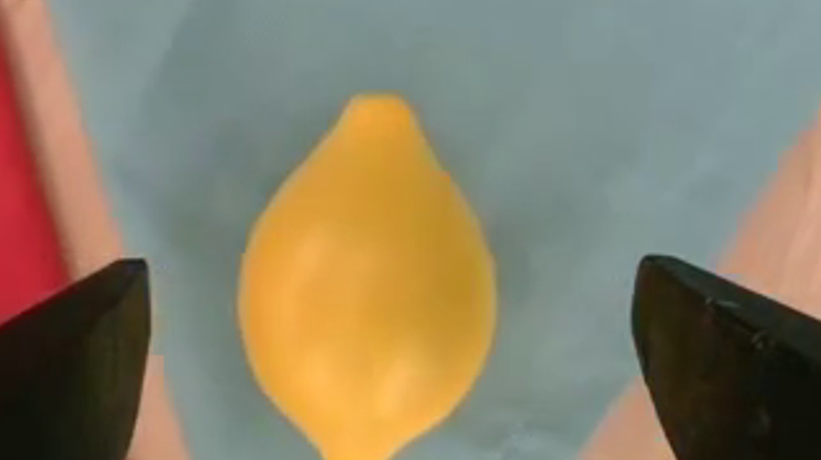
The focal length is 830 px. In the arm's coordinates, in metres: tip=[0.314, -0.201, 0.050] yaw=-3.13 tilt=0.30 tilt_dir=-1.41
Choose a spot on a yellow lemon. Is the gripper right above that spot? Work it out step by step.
Yellow lemon: at (364, 287)
Going straight down, the gripper lands at: (365, 266)
Error right in the picture ≈ 0.000 m
Error up in the picture ≈ -0.004 m
Picture right, in the arm's axes = (cos(yaw), sin(yaw)) = (cos(-3.13), sin(-3.13)) = (-1.000, -0.012)
Picture up, in the arm's axes = (-sin(yaw), cos(yaw)) = (0.012, -1.000)
Move = error right * picture right + error up * picture up = 0.000 * (-1.000, -0.012) + (-0.004) * (0.012, -1.000) = (0.000, 0.004) m
Goal = tip + move = (0.314, -0.201) + (0.000, 0.004) = (0.314, -0.197) m
Length of the move = sqrt(0.000^2 + 0.004^2) = 0.004 m
Lined up (within 0.02 m)? 0.004 < 0.02, so yes
